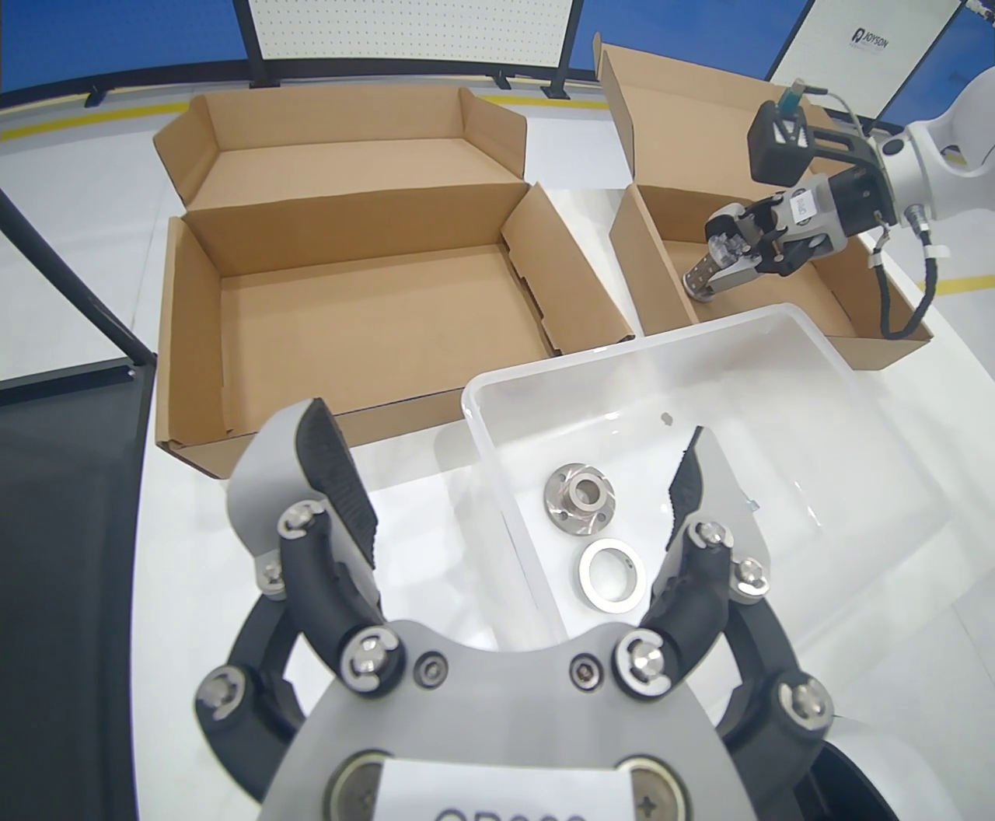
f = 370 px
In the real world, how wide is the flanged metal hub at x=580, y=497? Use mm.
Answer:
About 55 millimetres.
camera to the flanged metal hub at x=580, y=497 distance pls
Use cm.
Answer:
Looks like 30 centimetres.
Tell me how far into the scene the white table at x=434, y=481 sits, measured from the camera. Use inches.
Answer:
12 inches, roughly.
